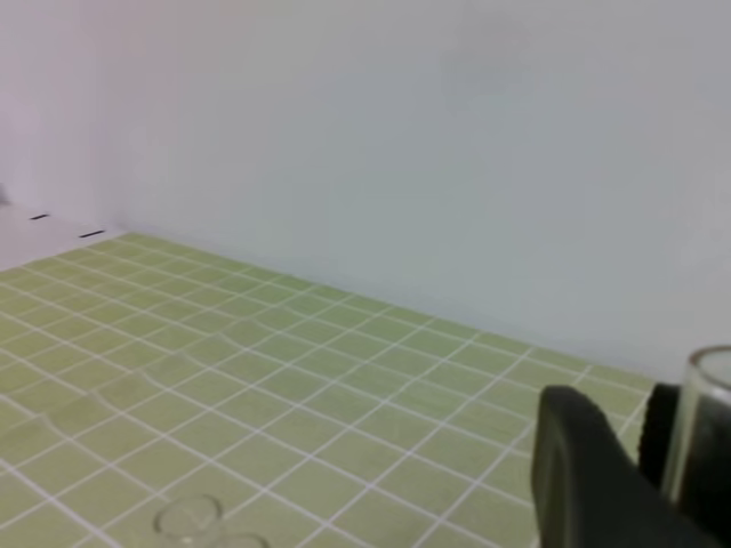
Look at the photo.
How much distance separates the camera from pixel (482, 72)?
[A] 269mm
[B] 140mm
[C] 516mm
[C] 516mm
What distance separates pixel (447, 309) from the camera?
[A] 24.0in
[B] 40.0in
[A] 24.0in
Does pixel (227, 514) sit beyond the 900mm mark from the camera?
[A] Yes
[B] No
[B] No
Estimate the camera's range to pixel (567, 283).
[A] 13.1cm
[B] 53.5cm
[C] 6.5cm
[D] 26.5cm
[B] 53.5cm
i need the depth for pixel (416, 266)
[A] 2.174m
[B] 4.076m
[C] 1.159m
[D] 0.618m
[D] 0.618m
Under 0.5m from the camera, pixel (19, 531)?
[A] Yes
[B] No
[A] Yes
